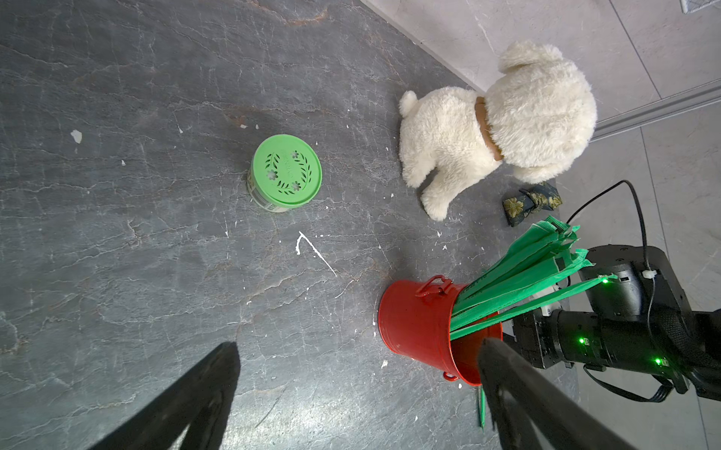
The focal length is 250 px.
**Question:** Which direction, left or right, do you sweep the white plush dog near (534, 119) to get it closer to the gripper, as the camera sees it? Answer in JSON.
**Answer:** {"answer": "left"}

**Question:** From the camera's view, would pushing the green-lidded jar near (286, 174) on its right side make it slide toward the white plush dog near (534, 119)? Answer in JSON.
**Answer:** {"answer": "no"}

